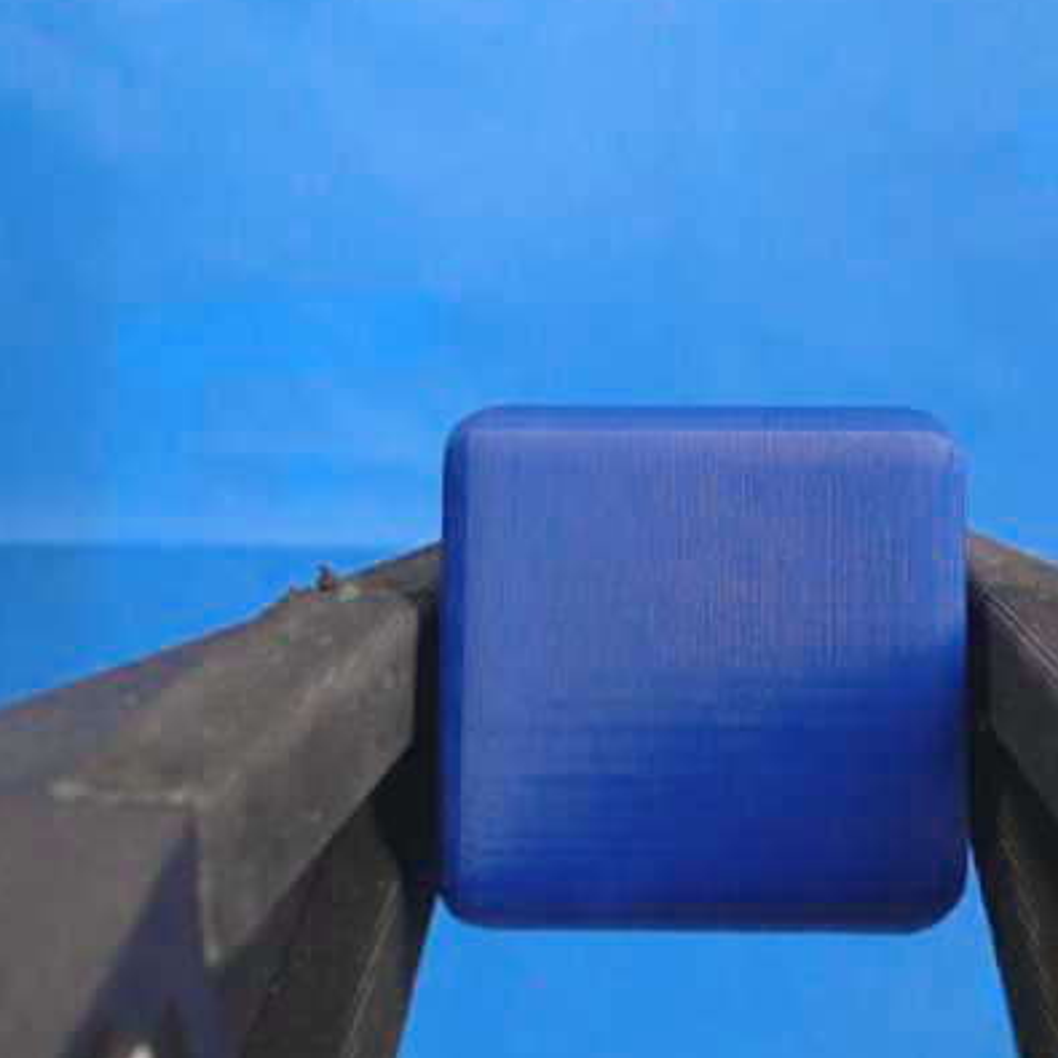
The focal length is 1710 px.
Operator: Please work out how wide the blue block is. In mm, please. Answer in JSON.
Robot: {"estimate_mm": 42}
Operator: I'd like the distance from the camera to the blue block. In mm, please. Answer in JSON.
Robot: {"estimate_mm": 137}
